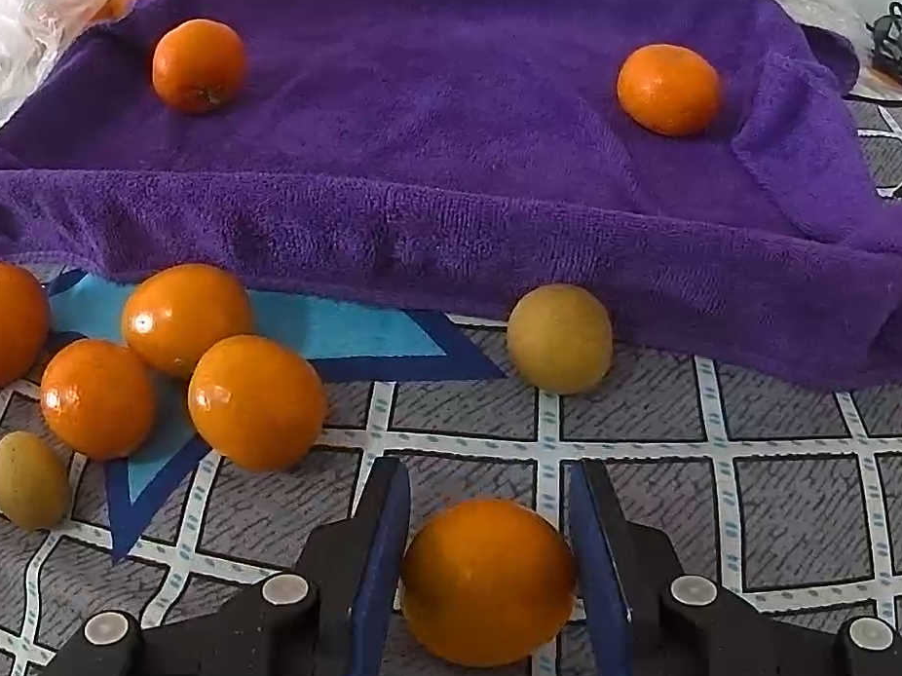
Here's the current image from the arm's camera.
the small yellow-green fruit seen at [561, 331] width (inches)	1.0
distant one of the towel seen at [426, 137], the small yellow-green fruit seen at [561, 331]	towel
